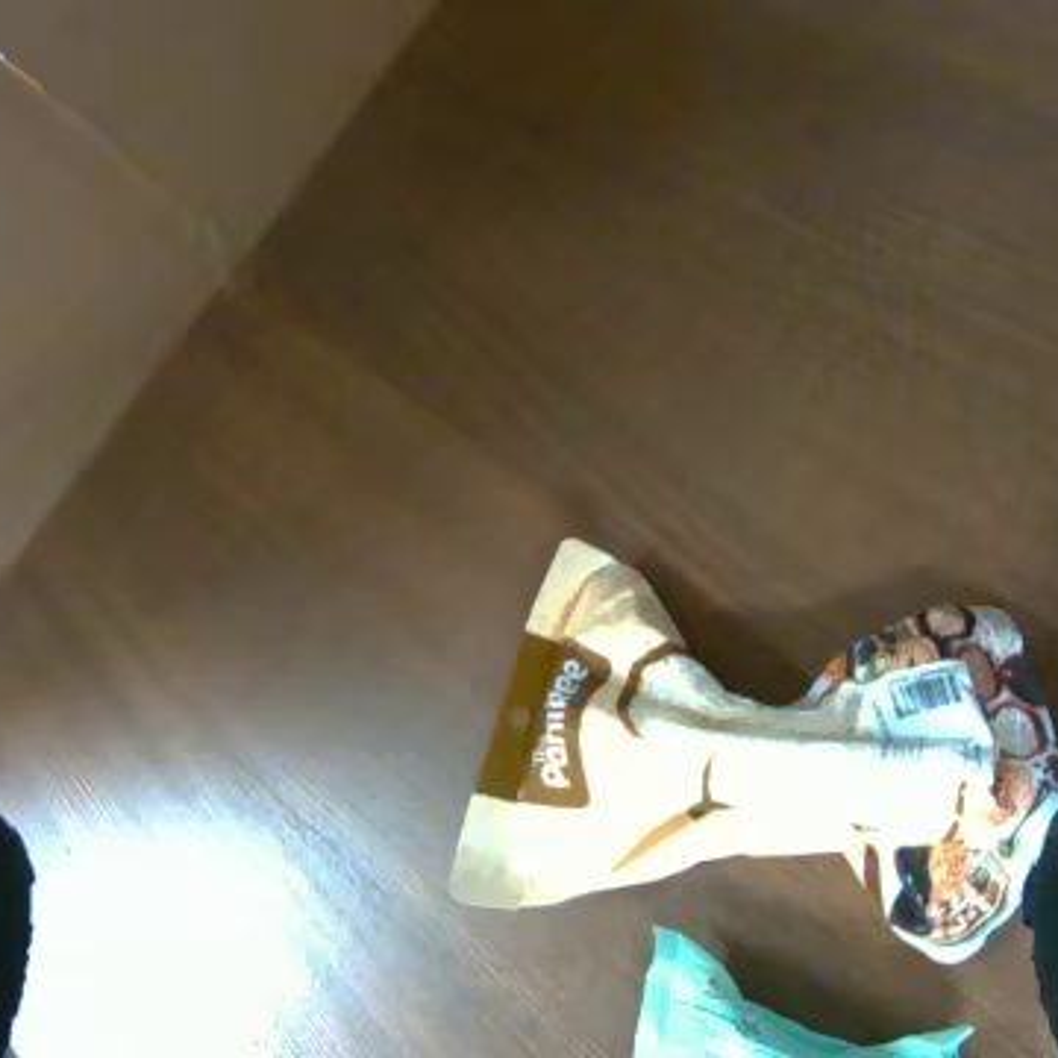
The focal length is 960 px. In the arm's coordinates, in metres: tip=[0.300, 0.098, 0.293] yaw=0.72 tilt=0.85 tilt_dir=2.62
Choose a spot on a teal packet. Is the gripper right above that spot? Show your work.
Teal packet: pixel (703, 997)
Going straight down, the gripper lands at: (831, 863)
Offset right in the image ≈ -0.045 m
Offset up in the image ≈ -0.045 m
Image right, in the arm's axes = (cos(yaw), sin(yaw)) = (cos(0.72), sin(0.72)) = (0.752, 0.659)
Image up, in the arm's axes = (-sin(yaw), cos(yaw)) = (-0.659, 0.752)
Move = offset right × image right + offset up × image up = -0.045 × (0.752, 0.659) + (-0.045) × (-0.659, 0.752) = (-0.004, -0.063) m
Target = tip + move = (0.300, 0.098) + (-0.004, -0.063) = (0.296, 0.035) m
Length of the move = √((-0.004)² + (-0.063)²) = 0.063 m
Lined up (within 0.02 m)? 0.063 ≥ 0.02, so no
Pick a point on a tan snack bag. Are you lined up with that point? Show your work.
Tan snack bag: pixel (653, 777)
Going straight down, the gripper lands at: (831, 863)
Offset right in the image ≈ -0.059 m
Offset up in the image ≈ 0.031 m
Image right, in the arm's axes = (cos(yaw), sin(yaw)) = (cos(0.72), sin(0.72)) = (0.752, 0.659)
Image up, in the arm's axes = (-sin(yaw), cos(yaw)) = (-0.659, 0.752)
Move = offset right × image right + offset up × image up = -0.059 × (0.752, 0.659) + 0.031 × (-0.659, 0.752) = (-0.065, -0.016) m
Target = tip + move = (0.300, 0.098) + (-0.065, -0.016) = (0.235, 0.082) m
Length of the move = √((-0.065)² + (-0.016)²) = 0.067 m
Lined up (within 0.02 m)? 0.067 ≥ 0.02, so no
